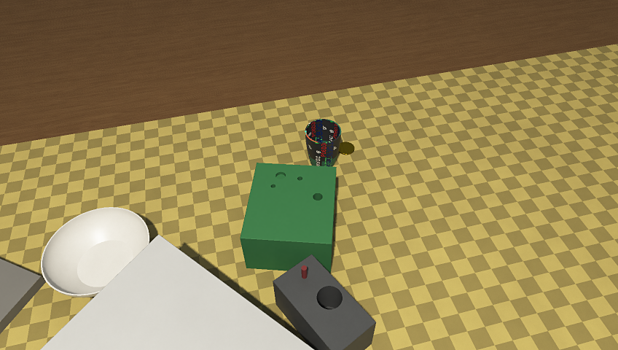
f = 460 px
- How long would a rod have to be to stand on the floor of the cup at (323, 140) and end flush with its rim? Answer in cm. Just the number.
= 4.6
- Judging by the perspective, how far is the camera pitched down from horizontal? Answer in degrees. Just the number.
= 48
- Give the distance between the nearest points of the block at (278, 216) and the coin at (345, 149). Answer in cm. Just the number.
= 8.0
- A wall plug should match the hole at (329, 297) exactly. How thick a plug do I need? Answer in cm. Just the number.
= 2.5
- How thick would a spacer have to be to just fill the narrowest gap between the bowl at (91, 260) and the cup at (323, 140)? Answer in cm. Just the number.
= 22.0
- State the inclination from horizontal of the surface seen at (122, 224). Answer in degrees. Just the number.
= 46
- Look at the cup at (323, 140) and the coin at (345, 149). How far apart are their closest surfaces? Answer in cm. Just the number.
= 0.9
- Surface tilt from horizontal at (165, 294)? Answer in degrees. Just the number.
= 14
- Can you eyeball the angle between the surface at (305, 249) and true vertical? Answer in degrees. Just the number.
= 0
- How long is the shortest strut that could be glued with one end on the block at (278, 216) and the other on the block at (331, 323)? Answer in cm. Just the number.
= 0.7
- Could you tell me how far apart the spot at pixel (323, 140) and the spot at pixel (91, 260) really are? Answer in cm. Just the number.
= 32.5
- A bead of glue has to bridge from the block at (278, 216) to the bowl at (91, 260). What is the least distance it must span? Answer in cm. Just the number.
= 10.5
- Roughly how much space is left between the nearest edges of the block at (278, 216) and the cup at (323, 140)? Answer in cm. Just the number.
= 4.4
